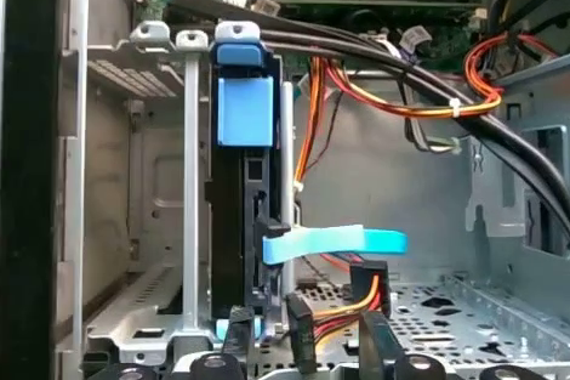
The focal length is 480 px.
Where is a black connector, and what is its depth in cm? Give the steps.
Location: (301, 317)
Endpoints: (297, 295), (307, 373)
Span in the image = √((307 - 297)² + (373 - 295)²) = 79 px
Actual span ≈ 2.7 cm
Distance from the camera = focal length × actual span / span in the image = 480 × 2.7 / 79 = 16.4 cm
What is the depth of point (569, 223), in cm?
21.6
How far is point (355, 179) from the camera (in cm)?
34.5
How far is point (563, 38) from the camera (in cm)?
35.1
